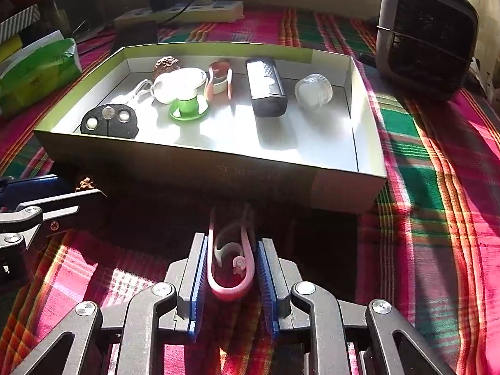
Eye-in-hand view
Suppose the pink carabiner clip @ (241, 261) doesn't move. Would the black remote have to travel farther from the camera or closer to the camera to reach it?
closer

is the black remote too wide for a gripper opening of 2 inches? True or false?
false

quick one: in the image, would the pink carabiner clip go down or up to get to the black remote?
up

